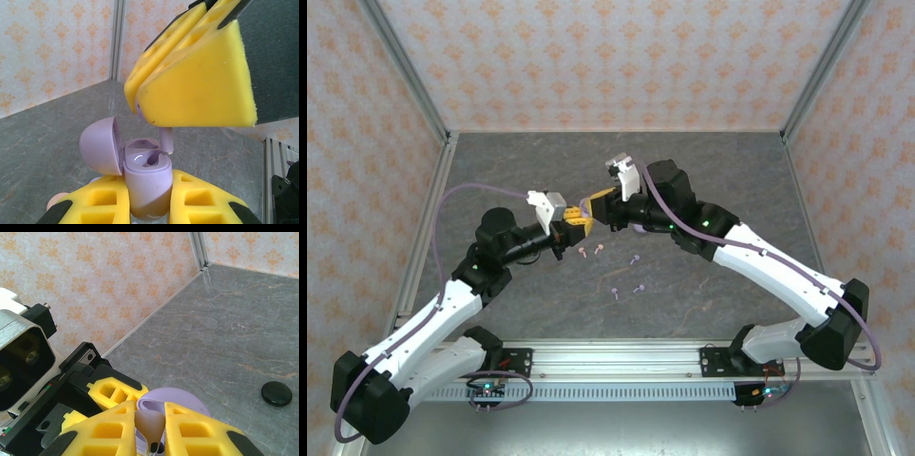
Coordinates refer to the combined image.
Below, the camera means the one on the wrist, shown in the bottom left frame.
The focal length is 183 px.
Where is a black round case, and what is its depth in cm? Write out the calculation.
Position in the image: (276, 394)
Edges: (273, 405), (279, 381)
Apparent size = √((279 − 273)² + (405 − 381)²) = 25 px
True size ≈ 4.8 cm
Depth = focal length × true size ÷ apparent size = 183 × 4.8 ÷ 25 = 35.1 cm
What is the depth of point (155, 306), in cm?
78.0
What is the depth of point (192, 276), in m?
0.816
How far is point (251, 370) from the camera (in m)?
0.405
